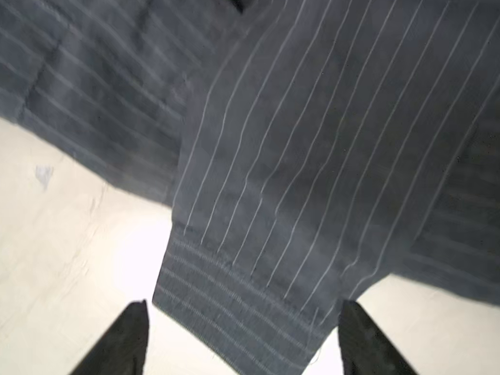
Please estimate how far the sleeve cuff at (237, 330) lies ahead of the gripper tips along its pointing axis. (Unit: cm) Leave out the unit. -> 5.9
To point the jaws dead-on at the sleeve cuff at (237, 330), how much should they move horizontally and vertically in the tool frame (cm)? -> left: 0.2 / down: 8.7
